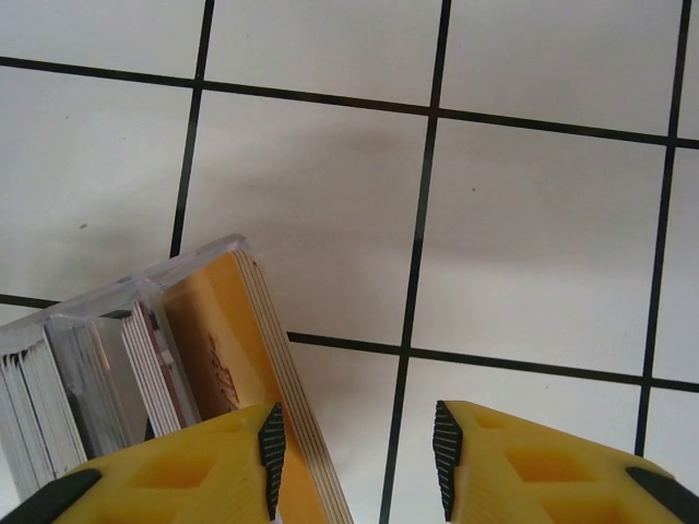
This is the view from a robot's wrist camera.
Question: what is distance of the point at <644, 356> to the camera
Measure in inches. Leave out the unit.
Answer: 6.9

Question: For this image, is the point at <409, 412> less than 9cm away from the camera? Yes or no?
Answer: No.

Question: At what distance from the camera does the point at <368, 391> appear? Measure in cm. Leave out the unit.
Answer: 17.6

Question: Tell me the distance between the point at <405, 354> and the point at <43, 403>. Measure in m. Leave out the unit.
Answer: 0.123

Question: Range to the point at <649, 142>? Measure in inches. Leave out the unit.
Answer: 7.0

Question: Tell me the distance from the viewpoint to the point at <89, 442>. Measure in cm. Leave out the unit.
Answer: 12.4

